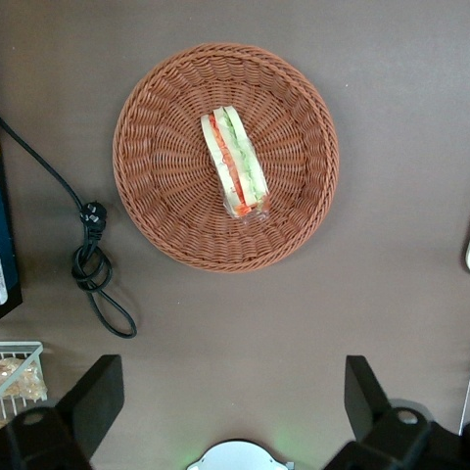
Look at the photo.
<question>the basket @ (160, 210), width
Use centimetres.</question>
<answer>29.0 cm.</answer>
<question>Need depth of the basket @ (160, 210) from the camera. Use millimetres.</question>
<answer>541 mm.</answer>
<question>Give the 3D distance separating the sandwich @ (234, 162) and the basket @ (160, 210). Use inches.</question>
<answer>6.0 in.</answer>
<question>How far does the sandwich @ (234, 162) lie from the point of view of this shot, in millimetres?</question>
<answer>452 mm.</answer>
